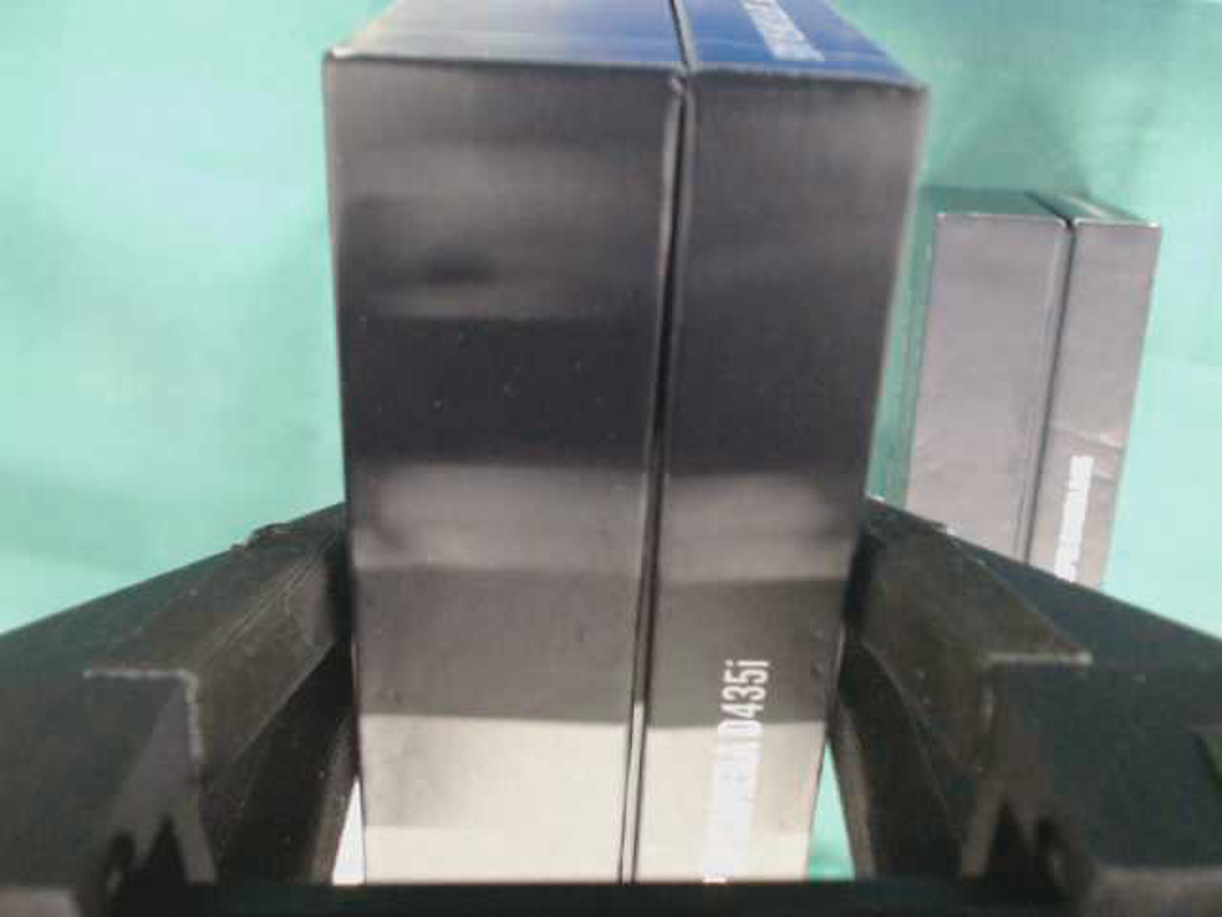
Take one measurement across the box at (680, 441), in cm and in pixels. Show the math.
Actual size ≈ 4.7 cm
Opposite edges: (344, 441), (869, 441)
Size in the image = 869 − 344 = 525 px
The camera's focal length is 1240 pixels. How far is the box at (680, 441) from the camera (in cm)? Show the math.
Distance from the camera = focal length × actual size / size in the image = 1240 × 4.7 / 525 = 11.1 cm
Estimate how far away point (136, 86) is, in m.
0.38
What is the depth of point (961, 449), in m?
0.33
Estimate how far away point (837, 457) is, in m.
0.11
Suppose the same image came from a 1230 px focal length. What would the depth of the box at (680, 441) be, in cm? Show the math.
Distance from the camera = focal length × actual size / size in the image = 1230 × 4.7 / 525 = 11.0 cm
